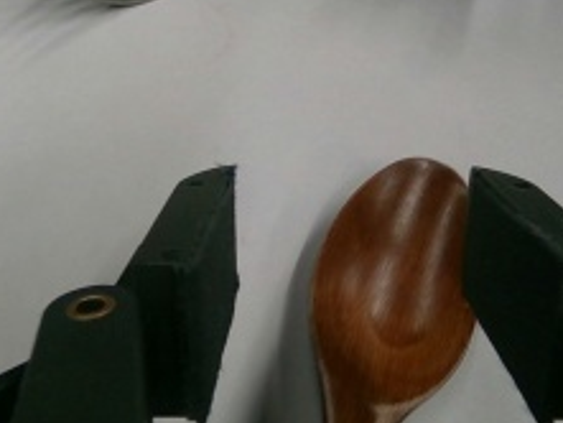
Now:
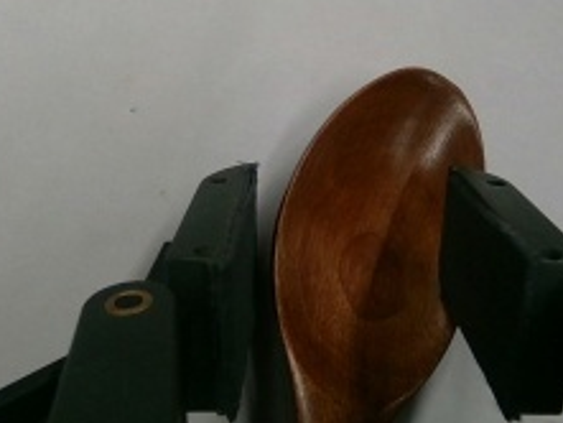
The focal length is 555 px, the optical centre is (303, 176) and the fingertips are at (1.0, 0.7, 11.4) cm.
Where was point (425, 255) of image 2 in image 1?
[441, 298]
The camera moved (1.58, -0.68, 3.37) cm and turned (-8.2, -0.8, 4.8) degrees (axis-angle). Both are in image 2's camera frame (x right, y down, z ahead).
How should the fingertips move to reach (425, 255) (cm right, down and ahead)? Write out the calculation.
Same point in image 1: (441, 298)
Lens distortion: small
Without the rotation = (441, 298) rotated by (8.2, 0.8, -4.8) degrees = (453, 205)
Shift in y = 205 - 255 = -50 px
Pixels from centre = 205 - 176 = 29 px
Depth = (focal length × move down - pixels from centre × move ahead) / shift = (555 × (-0.68) - 29 × 3.37) / (-50) = (-377.4 - 97.73) / (-50) = -475.13 / (-50) = 9.5 cm
Right of the camera = (x - centre x) × depth / focal length = (425 - 303) × 9.5 / 555 = 2.1 cm
Down from the camera = (y - centre y) × depth / focal length = (255 - 176) × 9.5 / 555 = 1.4 cm
From the fingertips = (right, down, depth) - fingertips = (2.1, 1.4, 9.5) - (1.0, 0.7, 11.4) = (1.1, 0.7, -1.9) cm
Between the fingers? yes
